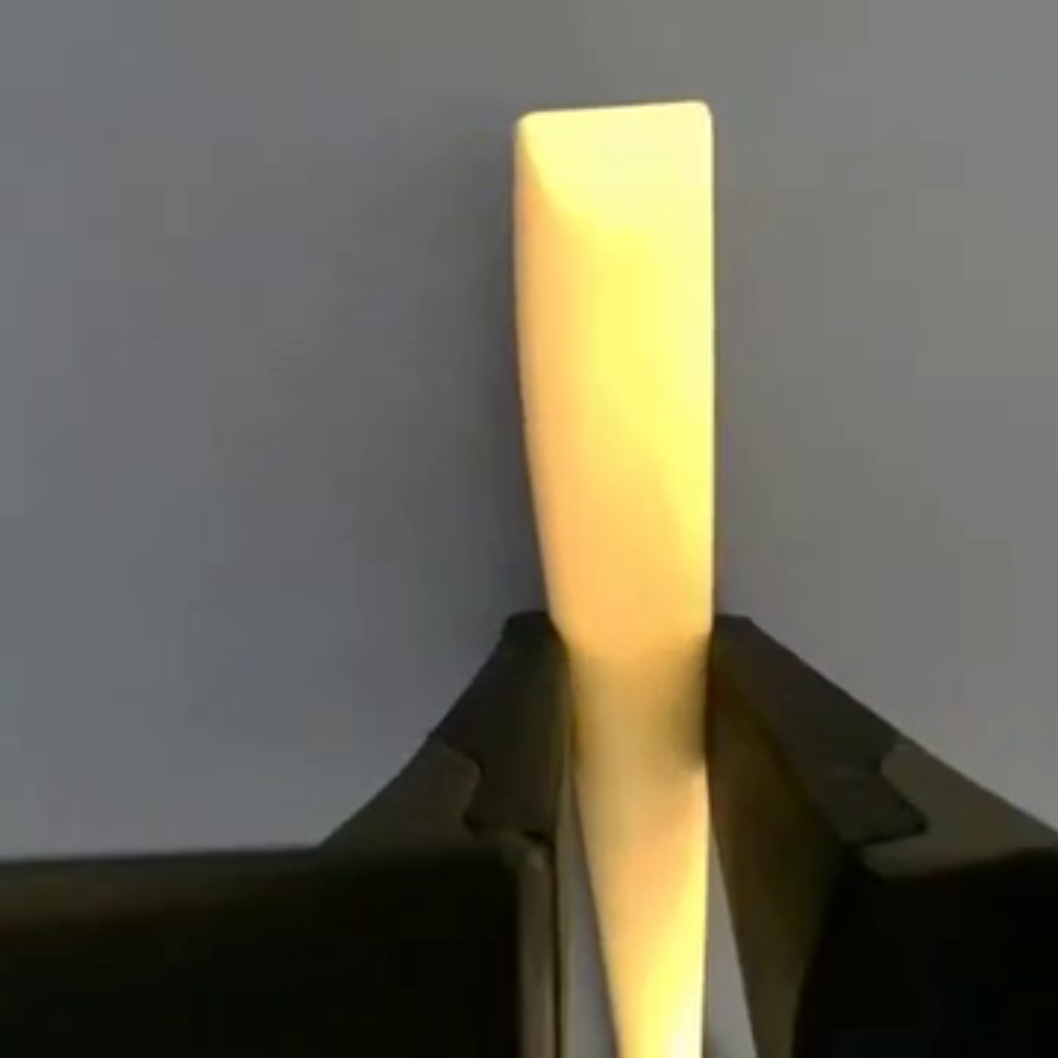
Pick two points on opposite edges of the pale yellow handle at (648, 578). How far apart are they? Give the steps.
True size ≈ 1.6 cm
Endpoints: (545, 580), (713, 578)
Size in pixels = √((713 − 545)² + (580 − 578)²) = 168 px
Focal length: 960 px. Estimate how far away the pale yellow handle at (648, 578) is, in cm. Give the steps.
Distance = focal length × true size / size in pixels = 960 × 1.6 / 168 = 9.1 cm
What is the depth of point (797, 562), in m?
0.109
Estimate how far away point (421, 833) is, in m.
0.061
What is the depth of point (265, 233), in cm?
9.6
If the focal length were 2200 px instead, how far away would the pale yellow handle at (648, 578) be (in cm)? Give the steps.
Distance = focal length × true size / size in pixels = 2200 × 1.6 / 168 = 21.0 cm
